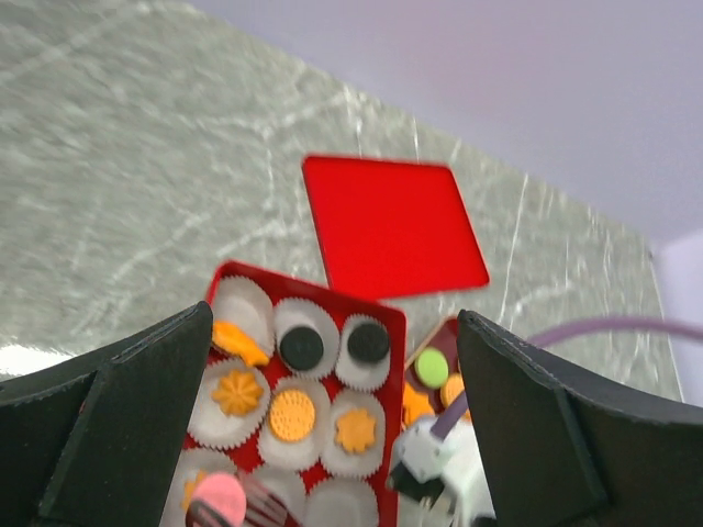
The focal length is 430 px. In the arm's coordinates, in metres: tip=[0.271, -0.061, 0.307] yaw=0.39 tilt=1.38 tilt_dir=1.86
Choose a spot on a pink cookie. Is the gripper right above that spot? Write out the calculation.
Pink cookie: pixel (215, 485)
Where the gripper would land: (192, 418)
Offset right in the picture ≈ 0.019 m
Offset up in the picture ≈ -0.054 m
Picture right, in the arm's axes = (cos(yaw), sin(yaw)) = (cos(0.39), sin(0.39)) = (0.925, 0.380)
Picture up, in the arm's axes = (-sin(yaw), cos(yaw)) = (-0.380, 0.925)
Move = offset right × picture right + offset up × picture up = 0.019 × (0.925, 0.380) + (-0.054) × (-0.380, 0.925) = (0.038, -0.043) m
New position = tip + move = (0.271, -0.061) + (0.038, -0.043) = (0.309, -0.104) m
Length of the move = √(0.038² + (-0.043)²) = 0.057 m
Lined up (within 0.02 m)? 0.057 ≥ 0.02, so no
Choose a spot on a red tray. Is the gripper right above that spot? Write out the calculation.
Red tray: pixel (279, 286)
Where the gripper would land: (192, 418)
Offset right in the picture ≈ 0.057 m
Offset up in the picture ≈ 0.126 m
Picture right, in the arm's axes = (cos(yaw), sin(yaw)) = (cos(0.39), sin(0.39)) = (0.925, 0.380)
Picture up, in the arm's axes = (-sin(yaw), cos(yaw)) = (-0.380, 0.925)
Move = offset right × picture right + offset up × picture up = 0.057 × (0.925, 0.380) + 0.126 × (-0.380, 0.925) = (0.005, 0.138) m
New position = tip + move = (0.271, -0.061) + (0.005, 0.138) = (0.276, 0.077) m
Length of the move = √(0.005² + 0.138²) = 0.138 m
Lined up (within 0.02 m)? 0.138 ≥ 0.02, so no
